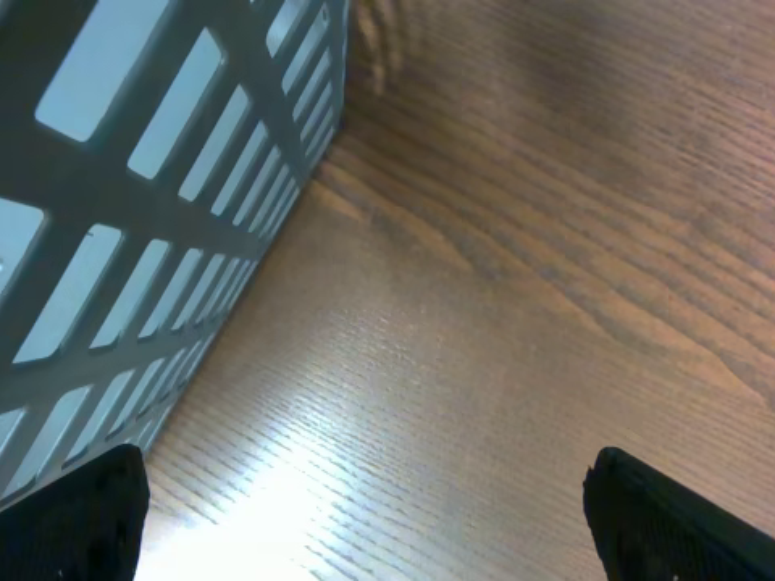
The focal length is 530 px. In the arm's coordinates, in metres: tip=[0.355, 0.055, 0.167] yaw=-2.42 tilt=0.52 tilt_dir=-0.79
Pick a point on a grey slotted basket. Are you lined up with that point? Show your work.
Grey slotted basket: pixel (70, 196)
Spot straight below the gripper: (368, 379)
Error right in the picture ≈ -0.040 m
Error up in the picture ≈ 0.045 m
Picture right, in the arm's axes = (cos(yaw), sin(yaw)) = (cos(-2.42), sin(-2.42)) = (-0.751, -0.661)
Picture up, in the arm's axes = (-sin(yaw), cos(yaw)) = (0.661, -0.751)
Move = error right × picture right + error up × picture up = -0.040 × (-0.751, -0.661) + 0.045 × (0.661, -0.751) = (0.060, -0.007) m
Target = tip + move = (0.355, 0.055) + (0.060, -0.007) = (0.415, 0.048) m
Distance to move = √(0.060² + (-0.007)²) = 0.060 m
Lined up (within 0.02 m)? 0.060 ≥ 0.02, so no
